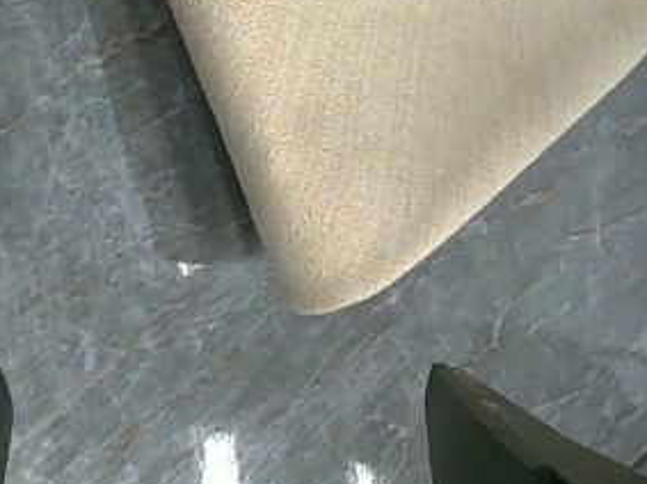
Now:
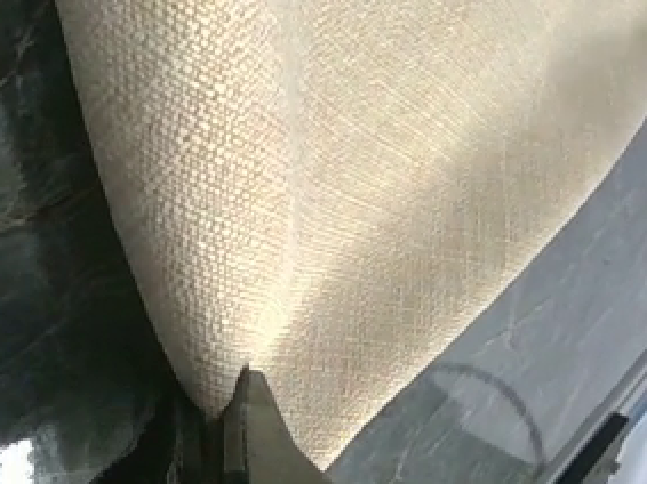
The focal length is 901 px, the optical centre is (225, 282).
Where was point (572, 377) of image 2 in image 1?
out of view
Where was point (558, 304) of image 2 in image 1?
out of view
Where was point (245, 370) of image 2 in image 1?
moved
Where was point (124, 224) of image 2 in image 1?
[202, 27]
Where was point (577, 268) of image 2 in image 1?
out of view
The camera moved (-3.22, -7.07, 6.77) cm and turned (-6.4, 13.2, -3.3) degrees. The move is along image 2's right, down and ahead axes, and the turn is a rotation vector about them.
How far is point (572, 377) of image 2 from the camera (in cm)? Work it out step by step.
In image 1: out of view, so can't triangulate
Estimated depth ~ 42.0 cm
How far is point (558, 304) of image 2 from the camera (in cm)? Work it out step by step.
In image 1: out of view, so can't triangulate
Estimated depth ~ 34.7 cm
